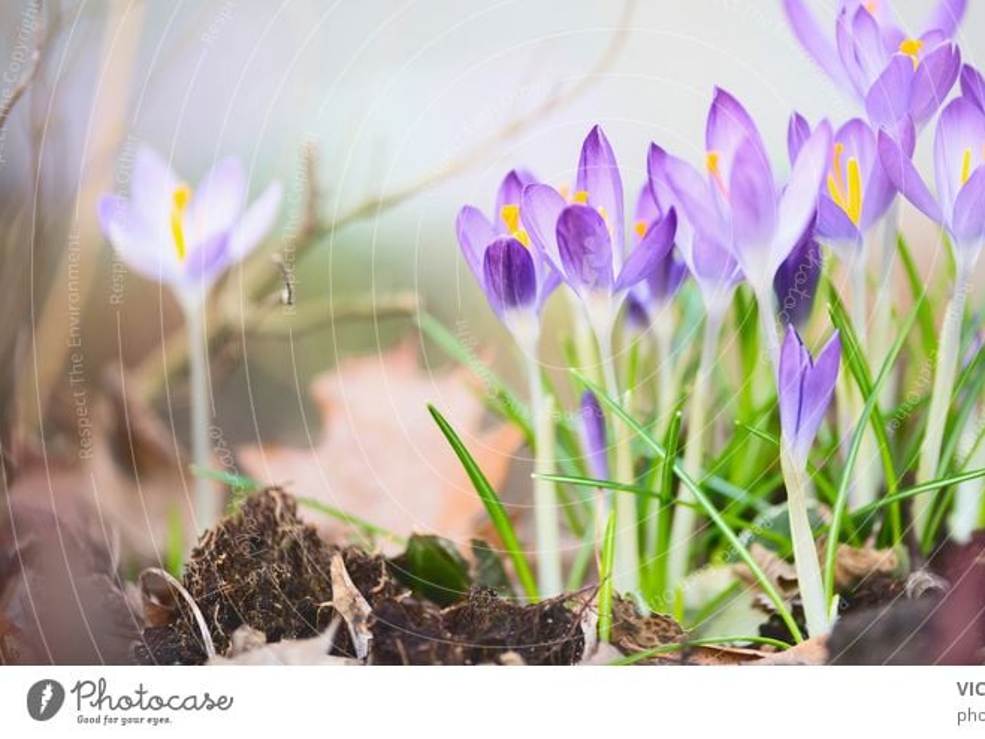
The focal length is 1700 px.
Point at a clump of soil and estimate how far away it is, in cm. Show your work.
Pixel: (262, 584)
Edges: (145, 632), (381, 557)
Apparent size = sqrt((381 - 145)^2 + (632 - 557)^2) = 248 px
True size ≈ 5.1 cm
Depth = focal length * true size / apparent size = 1700 * 5.1 / 248 = 35.0 cm
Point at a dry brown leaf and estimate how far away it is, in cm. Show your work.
Pixel: (392, 448)
Edges: (239, 454), (517, 445)
Apparent size = sqrt((517 - 239)^2 + (454 - 445)^2) = 278 px
True size ≈ 6.1 cm
Depth = focal length * true size / apparent size = 1700 * 6.1 / 278 = 37.3 cm
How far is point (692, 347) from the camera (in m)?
0.36
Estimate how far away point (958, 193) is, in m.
0.34
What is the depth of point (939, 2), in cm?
36.4
